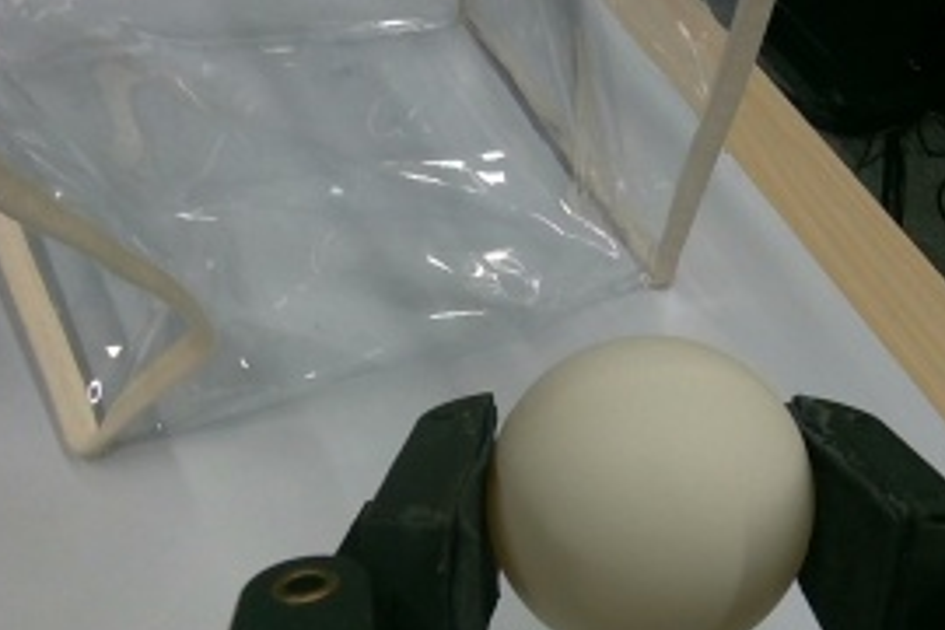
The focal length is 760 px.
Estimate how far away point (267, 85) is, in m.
0.362
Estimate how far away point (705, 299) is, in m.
0.357
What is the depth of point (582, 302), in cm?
33.7
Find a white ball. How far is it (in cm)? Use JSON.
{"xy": [649, 484], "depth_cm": 8.2}
